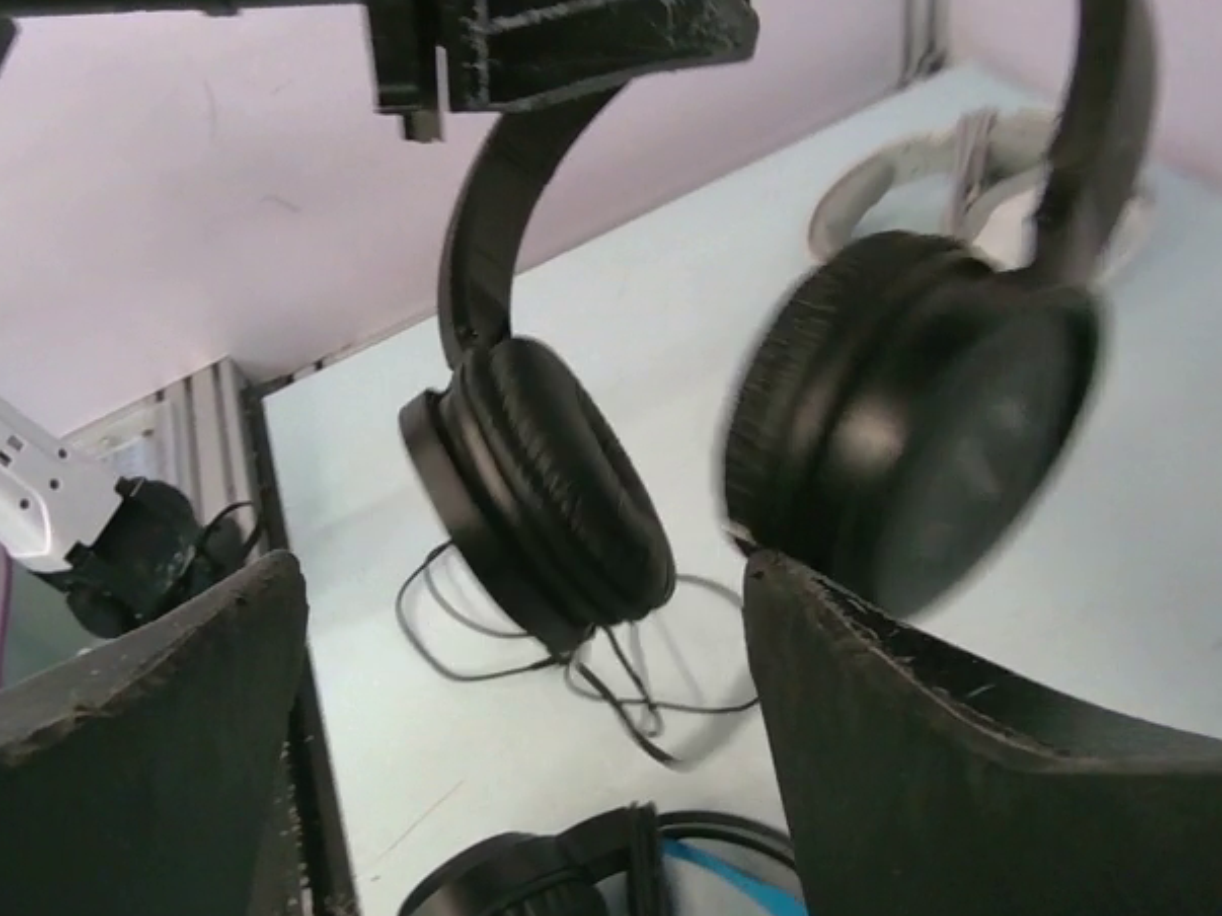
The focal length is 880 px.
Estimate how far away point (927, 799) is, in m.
0.078
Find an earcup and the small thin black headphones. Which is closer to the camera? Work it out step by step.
Earcup: at (564, 461), depth ~ 17.8 cm
Small thin black headphones: at (509, 896), depth ~ 35.9 cm
Compare the depths: 17.8 < 35.9
Answer: earcup
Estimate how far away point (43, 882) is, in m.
0.069
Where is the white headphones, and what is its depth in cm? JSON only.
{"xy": [994, 150], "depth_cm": 56.8}
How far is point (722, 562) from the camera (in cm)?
53.7
